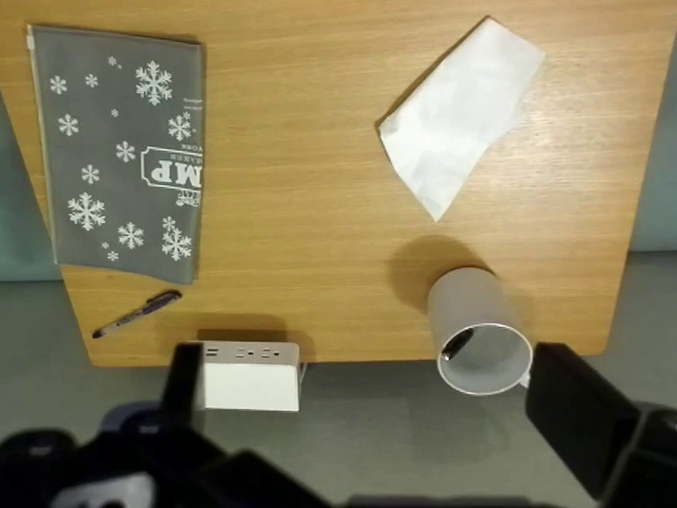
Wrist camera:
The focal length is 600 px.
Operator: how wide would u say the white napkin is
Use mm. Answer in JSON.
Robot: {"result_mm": 97}
